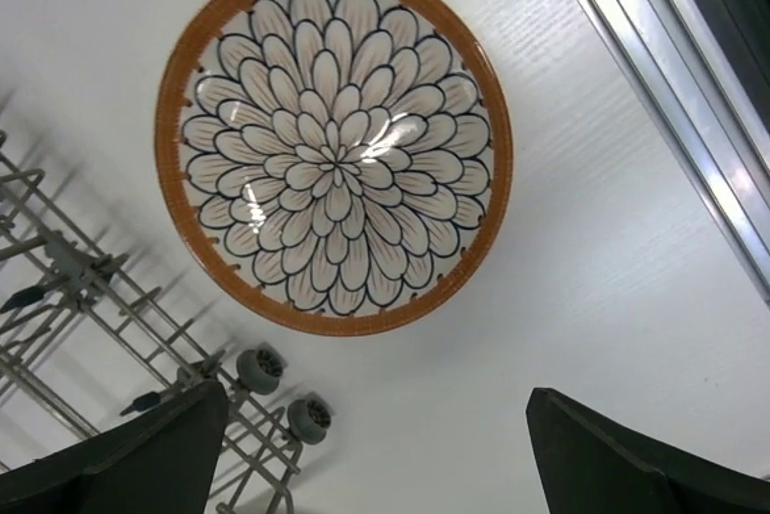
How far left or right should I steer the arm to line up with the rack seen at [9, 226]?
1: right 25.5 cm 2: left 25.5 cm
2: left 25.5 cm
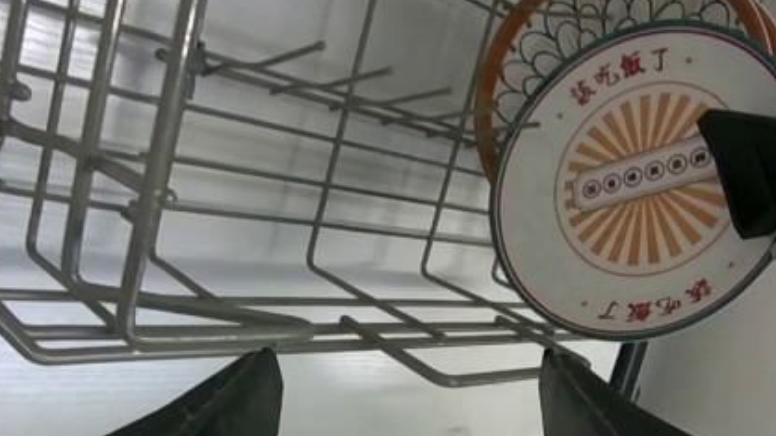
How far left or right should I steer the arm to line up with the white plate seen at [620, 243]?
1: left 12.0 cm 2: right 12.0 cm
2: right 12.0 cm
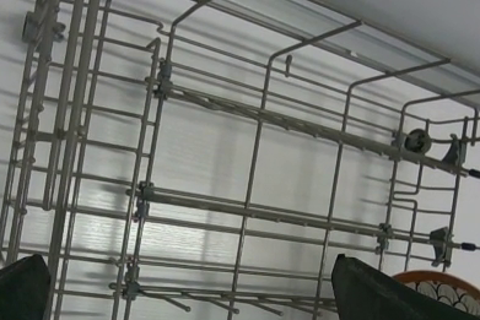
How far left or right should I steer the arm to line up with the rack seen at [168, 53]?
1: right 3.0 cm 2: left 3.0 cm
2: left 3.0 cm
